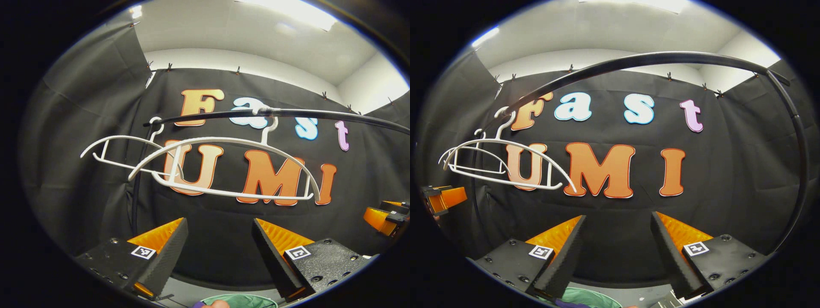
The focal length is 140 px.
Which sits in front relative to the camera, the point at <271, 181> or the black rail located at <290, 114>?
the black rail located at <290, 114>
Which sits in front relative to the camera, the point at <179, 226> or the point at <291, 90>?
the point at <179, 226>
Which sits in front relative to the camera, the point at <269, 121> or the point at <241, 82>?
the point at <269, 121>
Which sits in front relative to the camera, the point at <231, 233> or the point at <126, 82>?
the point at <231, 233>
Find the real distance, not the image one, between the point at <291, 90> and the black rail located at <290, 114>.
825 mm
Measure the point at <126, 82> to the point at <269, 121>, straight line.
890 mm
